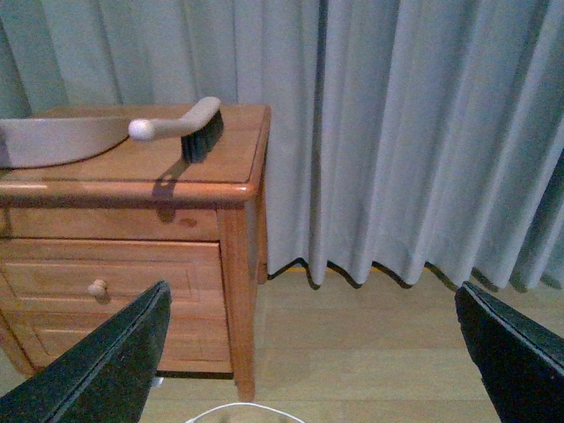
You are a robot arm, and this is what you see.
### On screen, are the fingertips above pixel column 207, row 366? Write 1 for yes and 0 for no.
1.

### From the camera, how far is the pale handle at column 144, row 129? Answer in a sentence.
In this image, the depth of the pale handle at column 144, row 129 is roughly 351mm.

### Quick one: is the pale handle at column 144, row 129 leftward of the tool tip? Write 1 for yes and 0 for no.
1

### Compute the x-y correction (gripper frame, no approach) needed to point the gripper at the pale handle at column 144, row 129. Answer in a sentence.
Aligning the claw with the pale handle at column 144, row 129 in the gripper's own frame takes 147mm to the left and 31mm down.

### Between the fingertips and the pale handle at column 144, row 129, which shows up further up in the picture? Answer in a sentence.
The pale handle at column 144, row 129 is further up in the picture.

